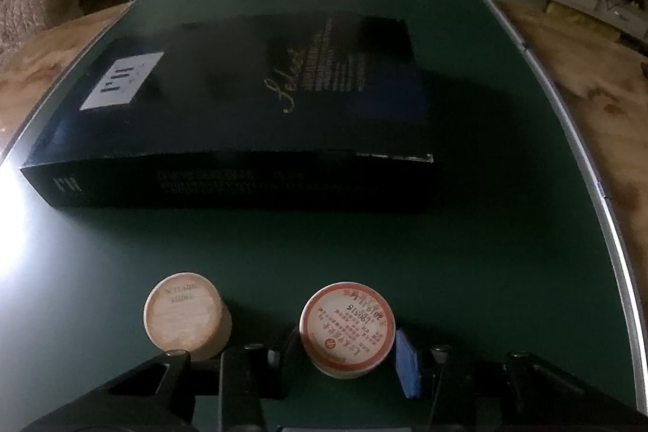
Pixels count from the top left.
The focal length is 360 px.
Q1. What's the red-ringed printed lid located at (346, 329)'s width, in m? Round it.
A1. 0.03 meters

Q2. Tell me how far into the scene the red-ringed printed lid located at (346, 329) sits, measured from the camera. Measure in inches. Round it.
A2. 5 inches

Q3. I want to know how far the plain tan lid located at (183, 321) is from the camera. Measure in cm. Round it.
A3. 14 centimeters

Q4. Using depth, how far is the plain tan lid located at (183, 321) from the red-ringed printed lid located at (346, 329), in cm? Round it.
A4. 7 centimeters

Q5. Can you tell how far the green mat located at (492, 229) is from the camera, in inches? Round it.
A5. 8 inches

